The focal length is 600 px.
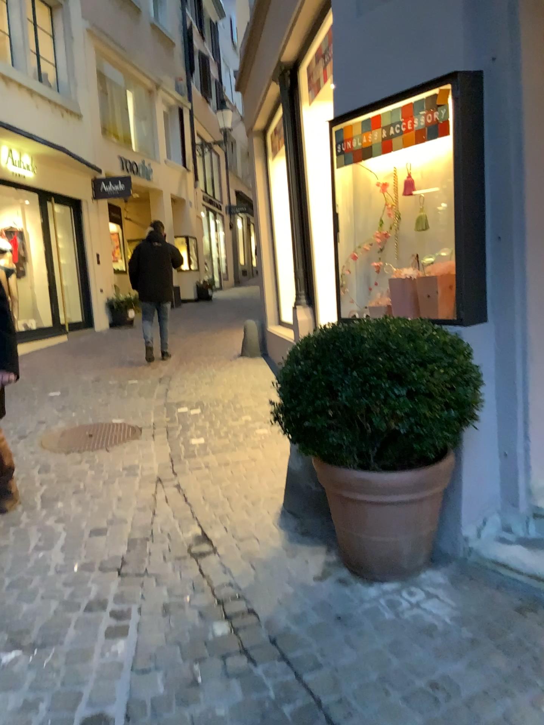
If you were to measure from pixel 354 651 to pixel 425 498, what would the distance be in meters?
0.59

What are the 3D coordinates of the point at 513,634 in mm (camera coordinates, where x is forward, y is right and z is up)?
(1980, 797, -921)

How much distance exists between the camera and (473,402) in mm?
2266

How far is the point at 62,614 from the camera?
7.27ft

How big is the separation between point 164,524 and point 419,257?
175cm

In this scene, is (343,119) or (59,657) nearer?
(59,657)

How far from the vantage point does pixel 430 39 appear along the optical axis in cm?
240

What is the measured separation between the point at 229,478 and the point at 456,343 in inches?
67.5

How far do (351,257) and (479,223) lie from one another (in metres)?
0.81

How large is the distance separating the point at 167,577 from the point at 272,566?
430mm

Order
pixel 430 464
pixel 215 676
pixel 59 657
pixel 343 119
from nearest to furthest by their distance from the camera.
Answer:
1. pixel 215 676
2. pixel 59 657
3. pixel 430 464
4. pixel 343 119

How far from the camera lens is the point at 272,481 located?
3396 mm

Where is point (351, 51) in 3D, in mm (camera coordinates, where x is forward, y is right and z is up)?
(2732, 366, 1379)

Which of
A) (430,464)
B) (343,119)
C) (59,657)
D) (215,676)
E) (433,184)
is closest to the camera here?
(215,676)

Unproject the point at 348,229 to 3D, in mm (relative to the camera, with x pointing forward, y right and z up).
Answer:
(3033, 392, 631)

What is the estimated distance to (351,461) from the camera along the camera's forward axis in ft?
7.34

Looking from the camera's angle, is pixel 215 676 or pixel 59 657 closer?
pixel 215 676

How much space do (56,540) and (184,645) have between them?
107cm

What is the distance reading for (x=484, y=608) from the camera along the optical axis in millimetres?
2123

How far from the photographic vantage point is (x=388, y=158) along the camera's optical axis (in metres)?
2.80

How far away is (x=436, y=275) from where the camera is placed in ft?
8.36

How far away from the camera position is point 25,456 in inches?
158
